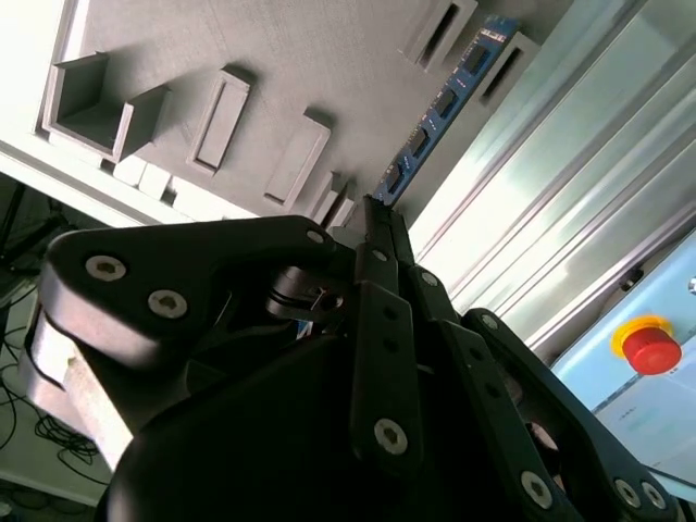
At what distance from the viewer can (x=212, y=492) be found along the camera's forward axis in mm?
53

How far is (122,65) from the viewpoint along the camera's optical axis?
0.227 m

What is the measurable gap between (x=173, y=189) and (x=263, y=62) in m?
0.101

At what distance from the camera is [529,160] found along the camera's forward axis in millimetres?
250

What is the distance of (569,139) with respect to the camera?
243 mm

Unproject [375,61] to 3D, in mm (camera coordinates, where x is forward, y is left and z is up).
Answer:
(220, -15, 101)

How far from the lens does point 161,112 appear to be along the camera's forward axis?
238 mm

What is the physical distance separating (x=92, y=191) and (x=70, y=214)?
0.995 meters

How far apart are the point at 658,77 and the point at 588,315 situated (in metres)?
0.159

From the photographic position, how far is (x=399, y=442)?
2.57 inches

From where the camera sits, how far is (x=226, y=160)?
25.1 centimetres

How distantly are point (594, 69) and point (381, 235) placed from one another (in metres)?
0.171

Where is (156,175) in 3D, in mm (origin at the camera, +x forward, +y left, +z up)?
(266, 118, 51)

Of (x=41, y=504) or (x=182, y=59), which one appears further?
(x=41, y=504)

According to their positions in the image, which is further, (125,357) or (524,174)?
(524,174)

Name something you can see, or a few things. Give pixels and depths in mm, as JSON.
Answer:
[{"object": "grey tray", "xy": [273, 65], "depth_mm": 223}, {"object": "red mushroom button", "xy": [653, 350], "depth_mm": 256}]

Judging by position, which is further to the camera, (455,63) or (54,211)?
(54,211)

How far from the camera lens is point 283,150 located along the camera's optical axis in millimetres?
246
